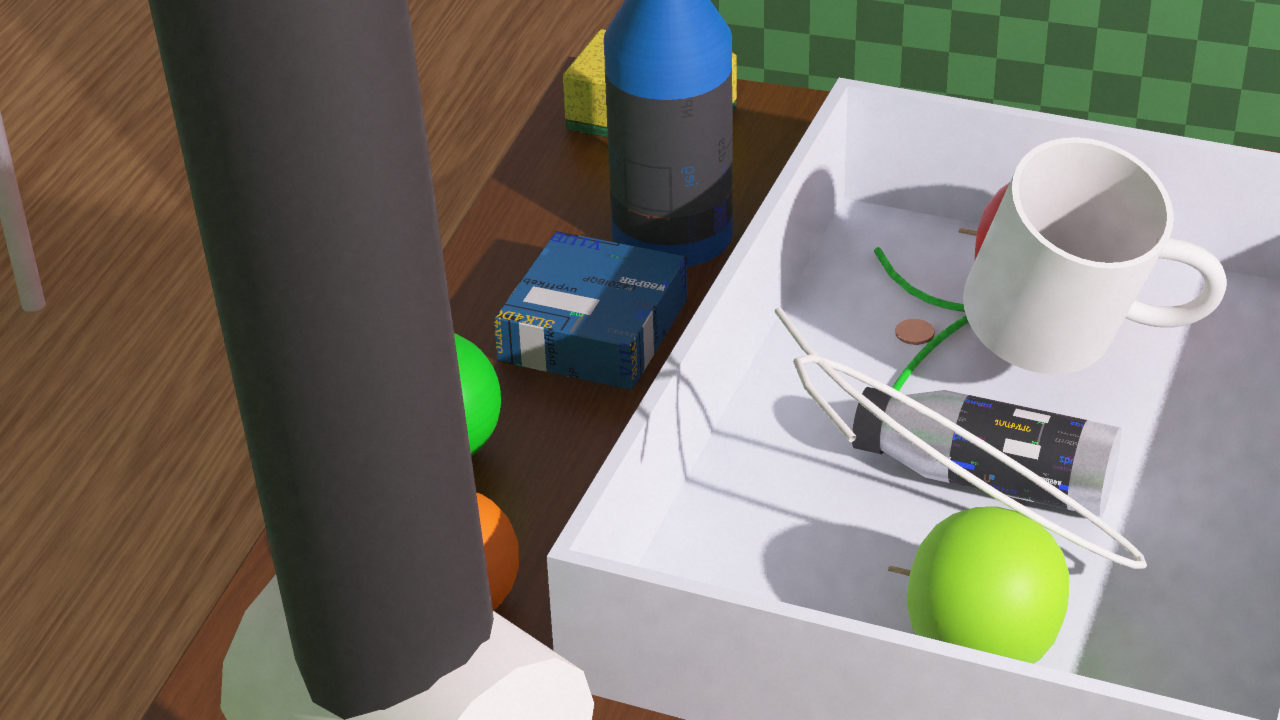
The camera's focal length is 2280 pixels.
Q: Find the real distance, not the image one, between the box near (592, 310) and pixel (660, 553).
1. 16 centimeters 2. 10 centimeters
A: 1
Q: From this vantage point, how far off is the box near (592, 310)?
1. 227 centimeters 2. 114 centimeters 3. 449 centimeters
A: 2
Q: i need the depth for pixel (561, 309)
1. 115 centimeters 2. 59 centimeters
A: 1
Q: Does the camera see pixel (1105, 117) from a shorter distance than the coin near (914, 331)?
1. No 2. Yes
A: 1
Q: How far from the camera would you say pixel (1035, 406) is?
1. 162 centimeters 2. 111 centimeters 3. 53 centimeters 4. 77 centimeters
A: 2
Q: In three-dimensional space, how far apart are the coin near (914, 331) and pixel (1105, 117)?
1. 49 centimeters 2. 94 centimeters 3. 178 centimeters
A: 1
